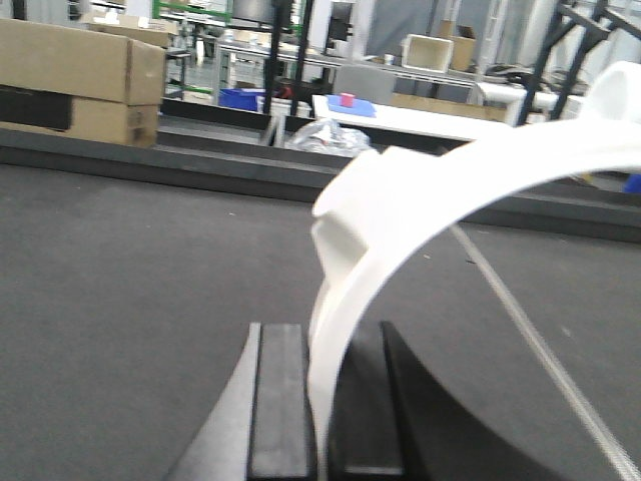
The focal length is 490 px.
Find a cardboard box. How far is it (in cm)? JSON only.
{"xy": [56, 59], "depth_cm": 100.1}
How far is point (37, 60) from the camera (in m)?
1.001
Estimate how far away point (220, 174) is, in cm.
107.8
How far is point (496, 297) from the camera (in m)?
0.836
